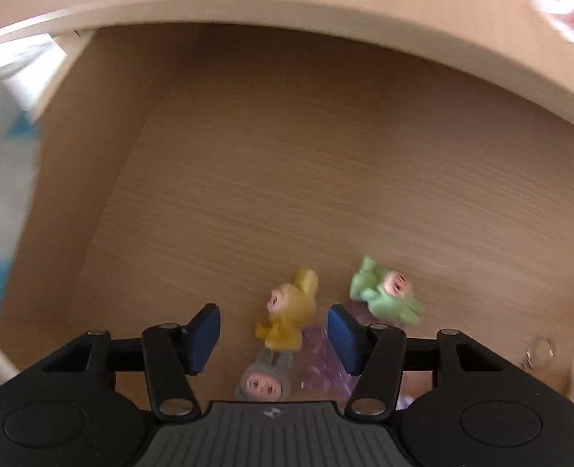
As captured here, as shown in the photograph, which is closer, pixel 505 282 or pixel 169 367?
pixel 169 367

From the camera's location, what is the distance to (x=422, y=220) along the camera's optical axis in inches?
7.88

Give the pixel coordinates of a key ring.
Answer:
(541, 352)

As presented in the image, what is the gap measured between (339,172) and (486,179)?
0.109 m

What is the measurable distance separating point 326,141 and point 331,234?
0.065 m

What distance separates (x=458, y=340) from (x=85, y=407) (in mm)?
97

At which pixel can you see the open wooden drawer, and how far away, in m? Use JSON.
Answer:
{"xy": [312, 158], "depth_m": 0.213}

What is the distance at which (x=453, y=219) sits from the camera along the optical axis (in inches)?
7.80

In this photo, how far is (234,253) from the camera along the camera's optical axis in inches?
8.13

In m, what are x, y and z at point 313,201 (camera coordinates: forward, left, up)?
(0.209, -0.017, 0.021)

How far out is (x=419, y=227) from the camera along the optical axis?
20.0 cm

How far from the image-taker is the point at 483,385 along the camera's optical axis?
2.33 inches

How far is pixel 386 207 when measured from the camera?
20.4 cm

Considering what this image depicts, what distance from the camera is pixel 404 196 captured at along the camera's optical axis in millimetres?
204

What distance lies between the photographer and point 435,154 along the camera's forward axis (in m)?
0.207

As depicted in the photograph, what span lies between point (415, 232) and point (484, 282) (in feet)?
0.202

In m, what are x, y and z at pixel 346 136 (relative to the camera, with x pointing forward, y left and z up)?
(0.214, -0.041, 0.066)

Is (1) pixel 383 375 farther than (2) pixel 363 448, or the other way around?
(1) pixel 383 375

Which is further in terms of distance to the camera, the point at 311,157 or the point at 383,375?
the point at 311,157
